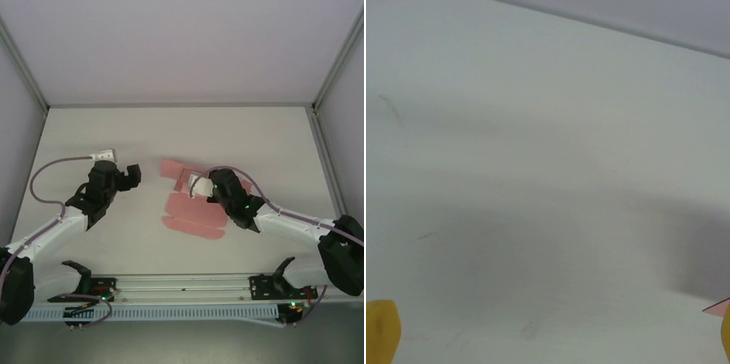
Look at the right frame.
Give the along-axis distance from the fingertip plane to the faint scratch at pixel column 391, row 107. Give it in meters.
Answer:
0.221m.
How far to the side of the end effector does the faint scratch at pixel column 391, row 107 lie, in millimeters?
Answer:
Left by 151mm.
